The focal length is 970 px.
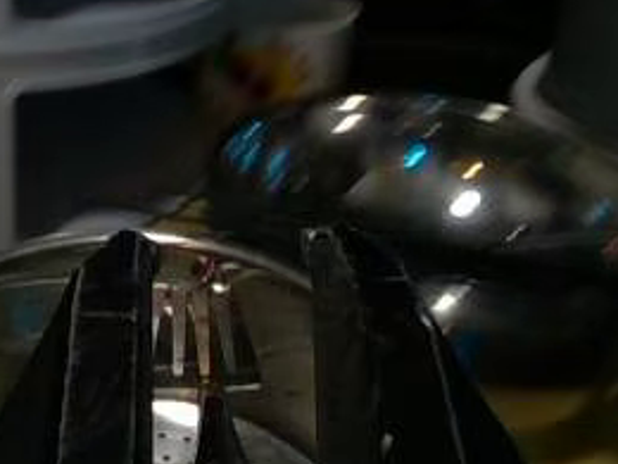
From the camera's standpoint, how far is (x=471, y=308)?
1.077ft

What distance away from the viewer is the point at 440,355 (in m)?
0.089

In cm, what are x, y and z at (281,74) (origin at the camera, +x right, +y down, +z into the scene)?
(-1.5, -8.3, 50.6)

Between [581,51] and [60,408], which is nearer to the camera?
[60,408]

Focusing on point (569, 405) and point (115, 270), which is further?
point (569, 405)

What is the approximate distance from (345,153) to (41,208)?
13.1cm

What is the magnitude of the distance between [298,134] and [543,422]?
5.73 inches

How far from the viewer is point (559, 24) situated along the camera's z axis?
514 mm

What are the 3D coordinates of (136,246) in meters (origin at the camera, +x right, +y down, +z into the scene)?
(-0.018, 0.001, 0.101)

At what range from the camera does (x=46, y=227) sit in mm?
418

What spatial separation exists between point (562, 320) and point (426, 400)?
0.259m

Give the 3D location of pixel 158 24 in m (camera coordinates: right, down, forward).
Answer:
(-0.063, -0.087, 0.395)

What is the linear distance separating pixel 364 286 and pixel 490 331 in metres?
0.239

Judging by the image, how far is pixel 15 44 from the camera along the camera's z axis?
35.5 cm

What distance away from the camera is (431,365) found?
0.088m

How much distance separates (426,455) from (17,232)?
342 mm

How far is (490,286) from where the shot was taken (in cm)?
33.0

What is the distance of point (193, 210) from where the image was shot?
1.251ft

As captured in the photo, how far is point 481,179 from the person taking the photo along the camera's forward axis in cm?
41.4

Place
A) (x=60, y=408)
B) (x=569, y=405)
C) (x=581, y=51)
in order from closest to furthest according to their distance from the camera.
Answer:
1. (x=60, y=408)
2. (x=569, y=405)
3. (x=581, y=51)

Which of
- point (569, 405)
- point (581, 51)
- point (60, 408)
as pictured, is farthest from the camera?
point (581, 51)

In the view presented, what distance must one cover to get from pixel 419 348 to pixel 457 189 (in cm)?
32.6

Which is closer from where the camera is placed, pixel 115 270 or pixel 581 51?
pixel 115 270
